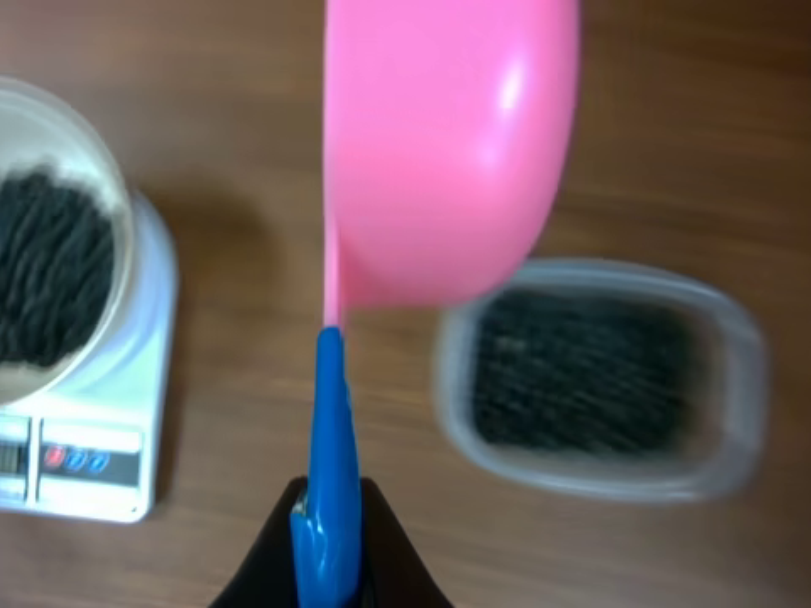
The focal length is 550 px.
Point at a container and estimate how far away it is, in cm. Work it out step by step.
Pixel: (707, 466)
Opposite edges: (589, 495), (615, 262)
Size in pixels = sqrt((615 - 589)**2 + (495 - 262)**2) = 234 px
Physical size ~ 12.3 cm
Distance from the camera = focal length * physical size / size in pixels = 550 * 12.3 / 234 = 28.9 cm
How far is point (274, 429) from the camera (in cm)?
36.3
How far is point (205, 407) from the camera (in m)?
0.365
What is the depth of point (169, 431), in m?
0.364
